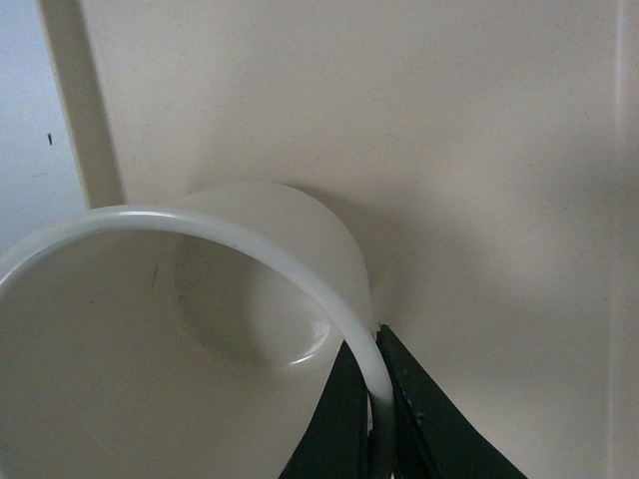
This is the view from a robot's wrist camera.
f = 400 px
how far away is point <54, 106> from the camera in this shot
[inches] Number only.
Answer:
6
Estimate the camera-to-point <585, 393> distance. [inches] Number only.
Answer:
7
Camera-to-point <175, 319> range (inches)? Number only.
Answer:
6
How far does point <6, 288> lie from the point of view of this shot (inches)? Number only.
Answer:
3
